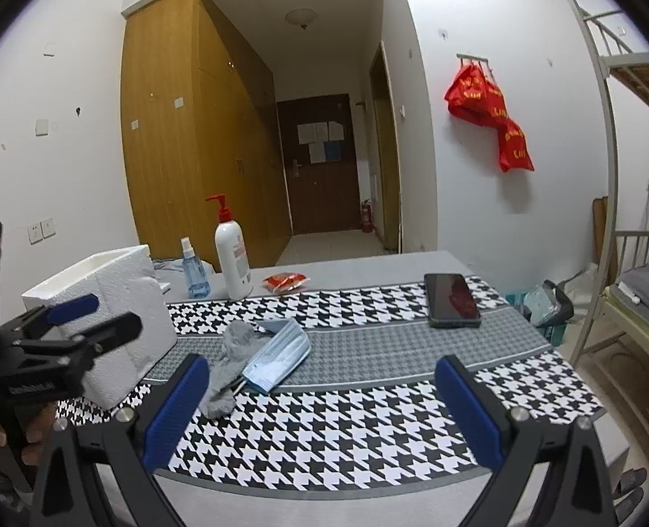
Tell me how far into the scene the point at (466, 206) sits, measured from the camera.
~128.5 cm.
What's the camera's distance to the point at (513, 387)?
~21.5 cm.
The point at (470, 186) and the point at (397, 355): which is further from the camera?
The point at (470, 186).
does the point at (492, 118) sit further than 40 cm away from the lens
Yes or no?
Yes.
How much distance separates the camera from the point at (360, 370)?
~28.9 cm.
